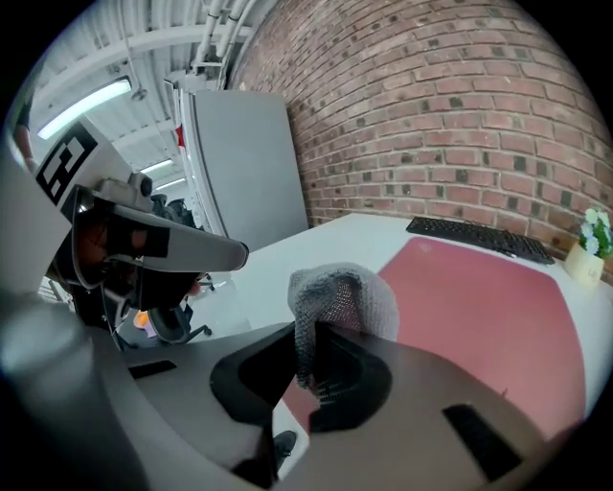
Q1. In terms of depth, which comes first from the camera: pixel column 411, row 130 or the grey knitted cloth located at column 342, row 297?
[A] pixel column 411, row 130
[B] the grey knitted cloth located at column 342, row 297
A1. B

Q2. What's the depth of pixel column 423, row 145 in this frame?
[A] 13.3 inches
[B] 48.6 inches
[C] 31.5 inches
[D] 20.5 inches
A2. A

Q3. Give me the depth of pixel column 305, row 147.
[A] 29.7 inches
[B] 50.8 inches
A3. A

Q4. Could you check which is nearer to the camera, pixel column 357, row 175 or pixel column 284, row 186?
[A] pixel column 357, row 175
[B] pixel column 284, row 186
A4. A

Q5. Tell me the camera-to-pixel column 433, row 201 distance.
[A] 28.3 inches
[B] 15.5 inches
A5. B

